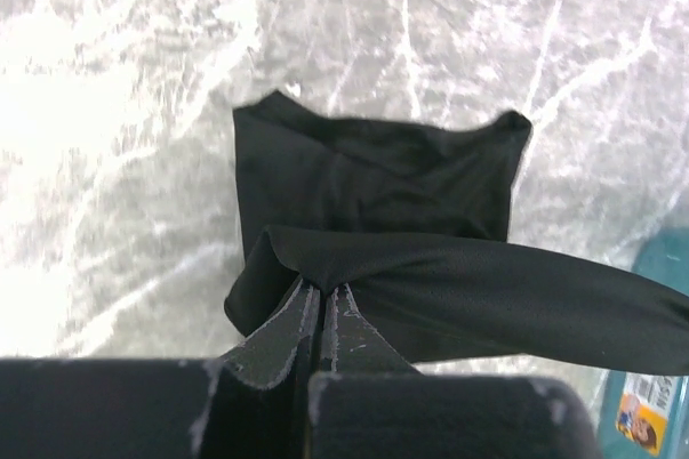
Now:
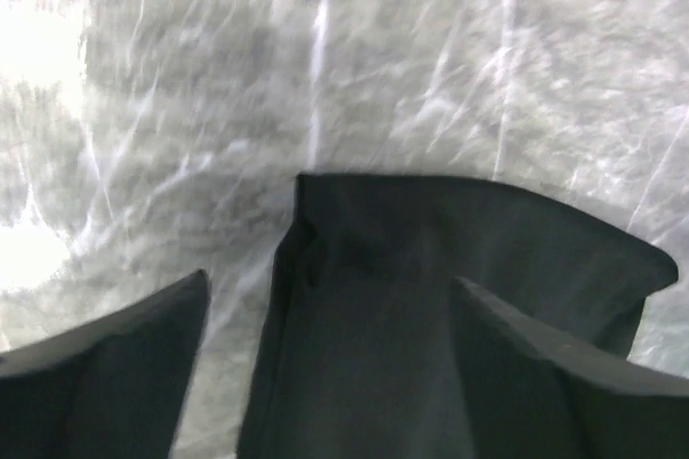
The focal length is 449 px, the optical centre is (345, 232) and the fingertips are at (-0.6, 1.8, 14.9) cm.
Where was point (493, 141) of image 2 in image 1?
out of view
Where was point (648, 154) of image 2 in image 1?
[539, 7]
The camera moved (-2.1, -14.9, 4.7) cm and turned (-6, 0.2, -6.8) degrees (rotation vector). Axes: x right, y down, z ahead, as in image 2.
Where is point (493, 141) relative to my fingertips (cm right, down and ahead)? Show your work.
Same point in image 1: out of view, so can't triangulate
Depth ~ 23.8 cm
Right of the camera = (x - centre x) * depth / focal length = (493 - 345) * 23.8 / 449 = 7.8 cm
Down from the camera = (y - centre y) * depth / focal length = (141 - 232) * 23.8 / 449 = -4.8 cm
From the fingertips = (right, down, depth) - fingertips = (7.8, -4.8, 23.8) - (-0.6, 1.8, 14.9) = (8.4, -6.6, 8.9) cm
Would the fingertips close on that exact spot? no
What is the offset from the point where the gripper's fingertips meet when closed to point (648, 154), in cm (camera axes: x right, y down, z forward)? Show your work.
Same point in image 1: (539, 7)
Lens distortion: small
Corrected for the turn = (539, 7) rotated by (6, -0.2, 6.8) degrees = (578, -28)
Parallax in y = -28 - 154 = -182 px
Pixels from centre = -28 - 232 = -260 px
Depth = (focal length * move down - pixels from centre * move ahead) / parallax = (449 * (-14.9) - (-260) * 4.7) / (-182) = (-6690.1 - (-1222)) / (-182) = -5468.1 / (-182) = 30.0 cm
Right of the camera ~ 20.5 cm
Down from the camera ~ -5.3 cm
From the fingertips = (right, down, depth) - fingertips = (20.5, -5.3, 30.0) - (-0.6, 1.8, 14.9) = (21.1, -7.1, 15.1) cm
Would the fingertips close on that exact spot? no
